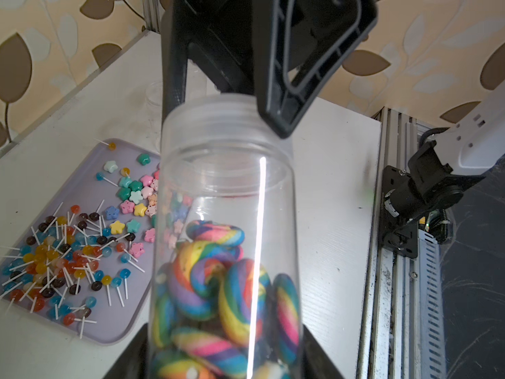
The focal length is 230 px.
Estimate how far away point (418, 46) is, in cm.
51.9
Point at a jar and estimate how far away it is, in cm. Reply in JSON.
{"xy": [226, 325], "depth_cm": 7.1}
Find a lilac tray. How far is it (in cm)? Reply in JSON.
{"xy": [82, 191], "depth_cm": 41.7}
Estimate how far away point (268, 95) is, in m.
0.083
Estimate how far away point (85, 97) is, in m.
0.530
